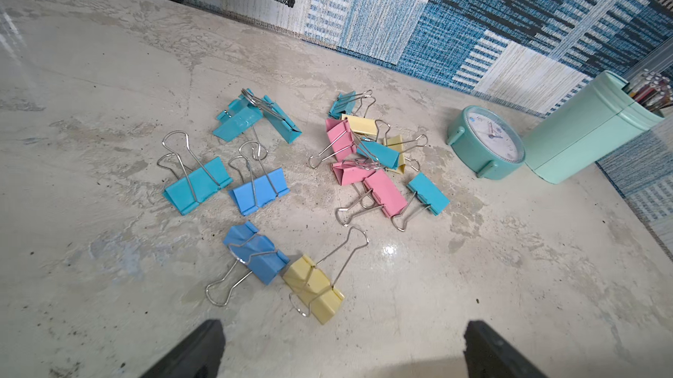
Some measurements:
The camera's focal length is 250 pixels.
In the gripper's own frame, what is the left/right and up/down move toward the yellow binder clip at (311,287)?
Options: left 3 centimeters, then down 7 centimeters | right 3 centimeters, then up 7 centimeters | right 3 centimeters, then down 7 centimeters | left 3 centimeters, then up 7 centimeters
left 3 centimeters, then down 7 centimeters
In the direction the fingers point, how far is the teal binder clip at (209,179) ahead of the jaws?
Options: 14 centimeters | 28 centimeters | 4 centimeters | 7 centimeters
14 centimeters
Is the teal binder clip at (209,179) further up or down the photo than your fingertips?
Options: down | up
up
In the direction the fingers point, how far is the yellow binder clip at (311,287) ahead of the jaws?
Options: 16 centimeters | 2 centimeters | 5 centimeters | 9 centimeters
9 centimeters
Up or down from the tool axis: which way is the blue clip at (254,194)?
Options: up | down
down
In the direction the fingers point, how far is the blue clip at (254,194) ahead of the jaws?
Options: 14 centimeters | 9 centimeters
14 centimeters
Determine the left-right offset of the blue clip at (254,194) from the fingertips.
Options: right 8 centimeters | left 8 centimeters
left 8 centimeters
